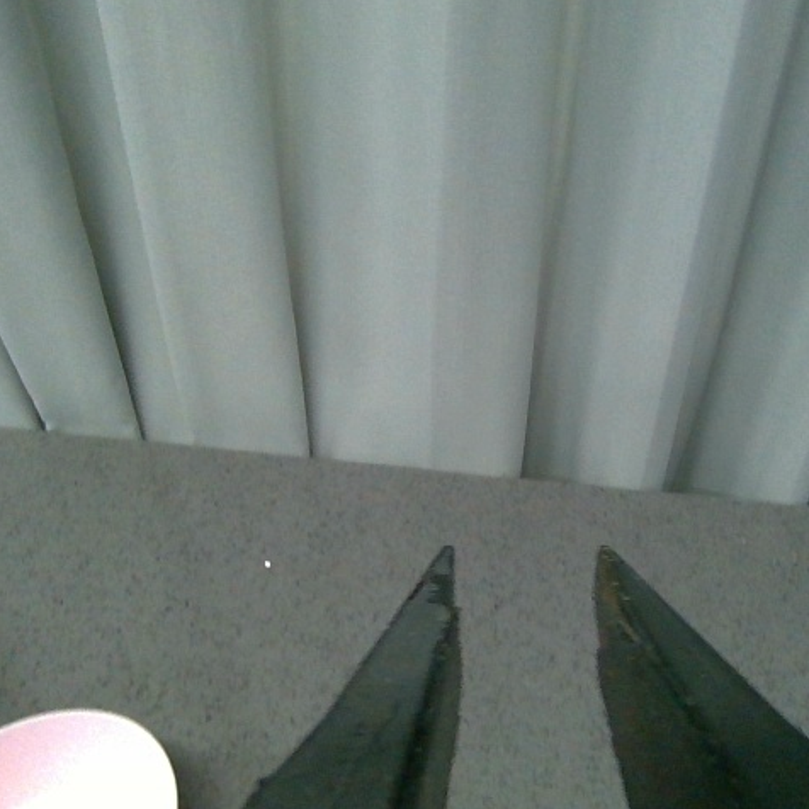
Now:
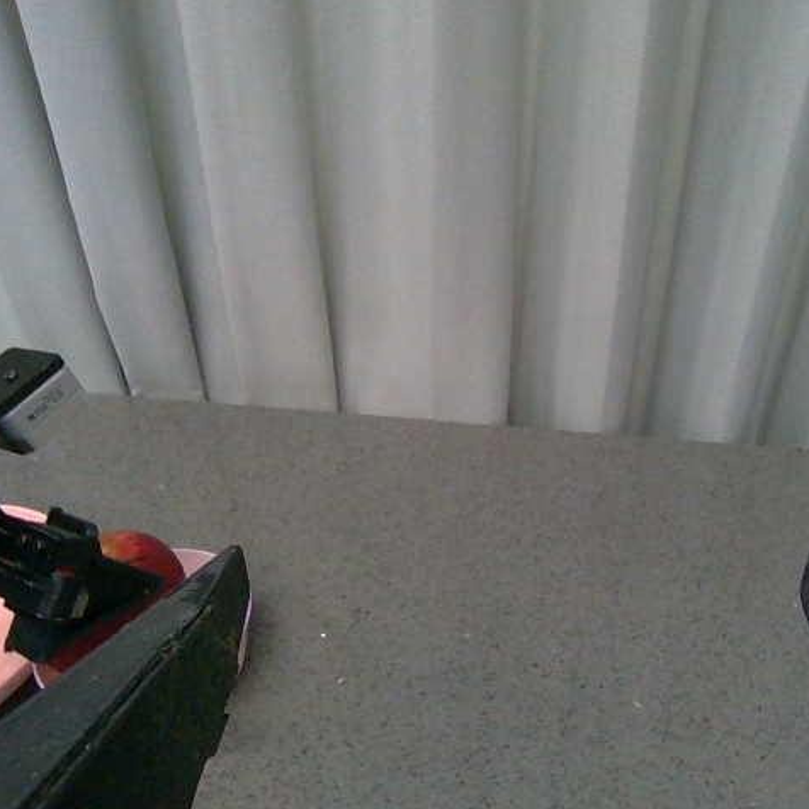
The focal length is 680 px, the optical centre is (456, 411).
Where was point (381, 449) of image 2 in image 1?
[364, 515]
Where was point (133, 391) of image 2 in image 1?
[47, 426]
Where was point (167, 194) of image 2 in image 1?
[80, 175]
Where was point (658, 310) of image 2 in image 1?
[719, 338]
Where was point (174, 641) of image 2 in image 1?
on the gripper
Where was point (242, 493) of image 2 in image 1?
[178, 583]
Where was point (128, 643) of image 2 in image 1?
on the gripper
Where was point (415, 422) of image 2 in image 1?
[408, 474]
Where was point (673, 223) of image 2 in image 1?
[750, 230]
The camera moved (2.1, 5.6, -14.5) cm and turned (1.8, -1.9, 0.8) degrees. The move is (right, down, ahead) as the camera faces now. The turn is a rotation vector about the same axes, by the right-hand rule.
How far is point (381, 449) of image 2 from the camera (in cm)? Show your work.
Match in image 1: (364, 515)
Lens distortion: small
With the camera's turn undone = (364, 515) rotated by (-1.8, 1.9, -0.8) degrees = (388, 538)
Shift in y = 538 - 449 = 89 px
Pixels from centre = 538 - 411 = 127 px
Depth = (focal length * move down - pixels from centre * move ahead) / shift = (680 * 5.6 - 127 * (-14.5)) / 89 = (3808 - (-1841.5)) / 89 = 5649.5 / 89 = 63.5 cm
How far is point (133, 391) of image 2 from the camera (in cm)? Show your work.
Match in image 1: (47, 426)
Lens distortion: small
With the camera's turn undone = (47, 426) rotated by (-1.8, 1.9, -0.8) degrees = (77, 452)
Shift in y = 452 - 391 = 61 px
Pixels from centre = 452 - 411 = 41 px
Depth = (focal length * move down - pixels from centre * move ahead) / shift = (680 * 5.6 - 41 * (-14.5)) / 61 = (3808 - (-594.5)) / 61 = 4402.5 / 61 = 72.2 cm
